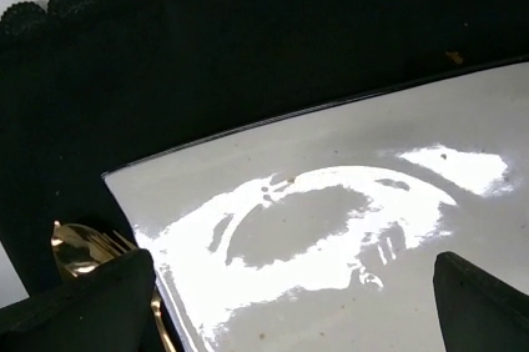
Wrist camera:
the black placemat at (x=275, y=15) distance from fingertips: 13.0 centimetres.
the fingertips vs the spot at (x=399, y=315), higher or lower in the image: Higher.
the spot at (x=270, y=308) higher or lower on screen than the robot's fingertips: Lower.
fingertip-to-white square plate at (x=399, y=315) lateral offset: 5.2 centimetres to the right.
